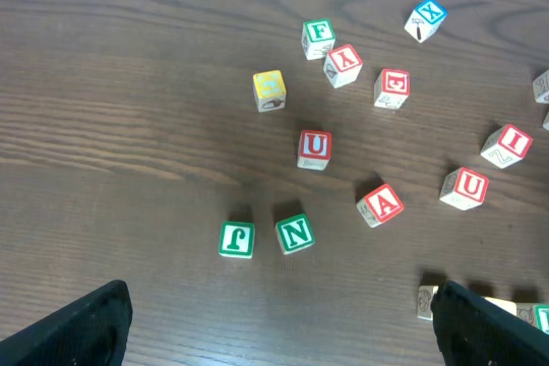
- From this camera angle, which side of the red-faced cube at pixel <379, 206> should you search to find the green-lettered cube at pixel <237, 234>: right or left?
(A) left
(B) right
- (A)
- Which way should the camera pan to bring the red-faced cube at pixel <379, 206> to the middle of the frame: left or right?
(A) right
(B) left
- (A)
